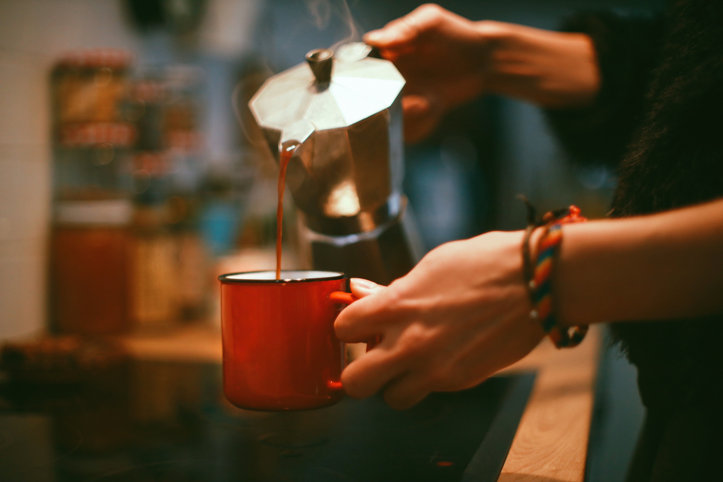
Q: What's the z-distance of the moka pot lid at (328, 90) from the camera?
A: 0.504 meters.
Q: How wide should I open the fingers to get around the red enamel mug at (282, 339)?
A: 0.082 meters.
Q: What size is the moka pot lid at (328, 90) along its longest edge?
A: 0.101 meters.
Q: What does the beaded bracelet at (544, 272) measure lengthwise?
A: 0.077 meters.
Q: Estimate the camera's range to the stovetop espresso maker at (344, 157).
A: 0.495 meters.
